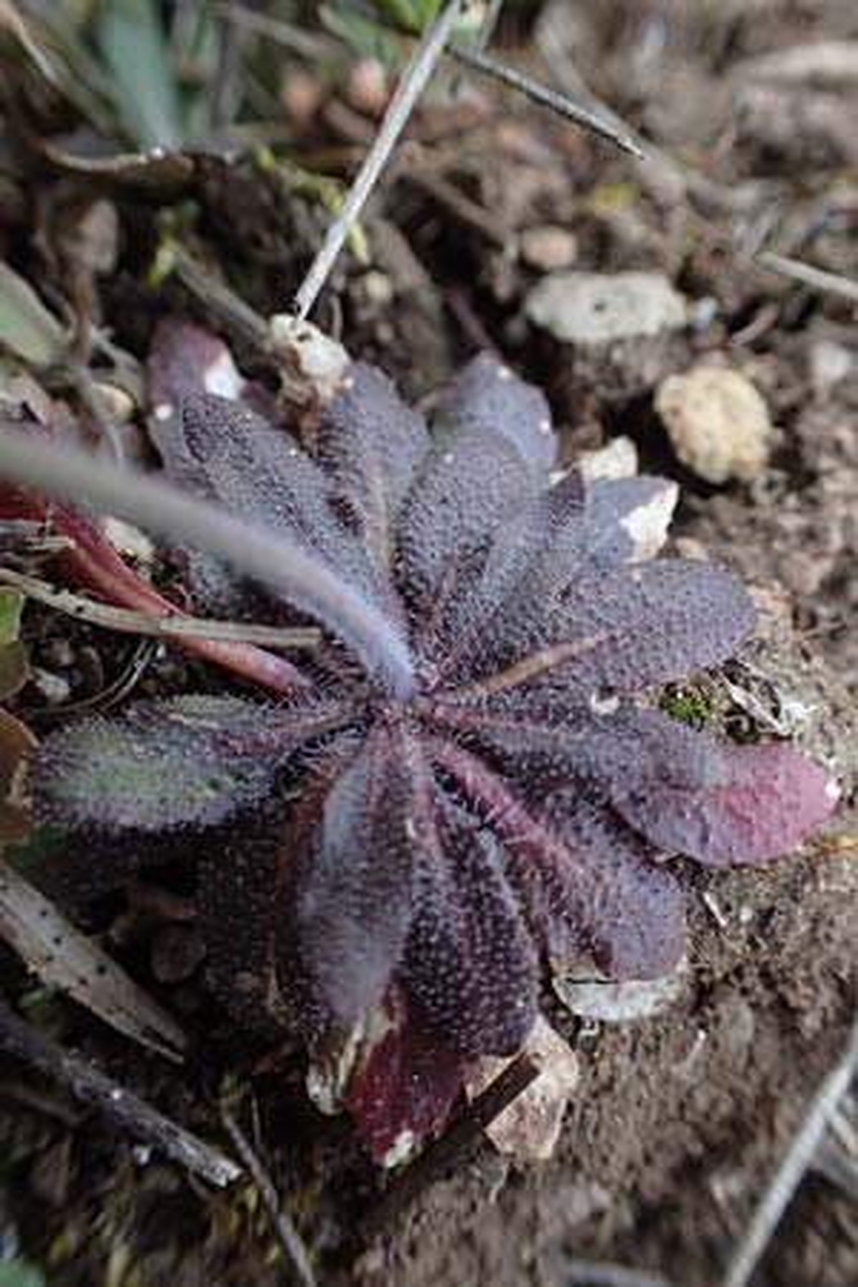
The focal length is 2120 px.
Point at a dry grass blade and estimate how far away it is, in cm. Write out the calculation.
Position in the image: (547, 98)
Edge pixels: (450, 47), (644, 153)
Size in the image = √((644 − 450)² + (153 − 47)²) = 221 px
Actual size ≈ 1.2 cm
Depth = focal length × actual size / size in the image = 2120 × 1.2 / 221 = 11.5 cm
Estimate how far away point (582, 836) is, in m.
0.106
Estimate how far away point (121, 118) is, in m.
0.145
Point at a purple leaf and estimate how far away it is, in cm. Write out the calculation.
Position in the image: (170, 762)
Edge pixels: (30, 790), (341, 722)
Size in the image = √((341 − 30)² + (790 − 722)²) = 318 px
Actual size ≈ 1.6 cm
Depth = focal length × actual size / size in the image = 2120 × 1.6 / 318 = 10.7 cm
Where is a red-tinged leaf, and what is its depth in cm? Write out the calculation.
Position in the image: (659, 776)
Edge pixels: (433, 707), (819, 822)
Size in the image = √((819 − 433)² + (822 − 707)²) = 403 px
Actual size ≈ 2.0 cm
Depth = focal length × actual size / size in the image = 2120 × 2.0 / 403 = 10.5 cm
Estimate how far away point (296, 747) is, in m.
0.108
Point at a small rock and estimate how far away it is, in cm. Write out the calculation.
Position in the image: (604, 307)
Edge pixels: (524, 307), (684, 307)
Size in the image = 684 − 524 = 160 px
Actual size ≈ 1.1 cm
Depth = focal length × actual size / size in the image = 2120 × 1.1 / 160 = 14.6 cm
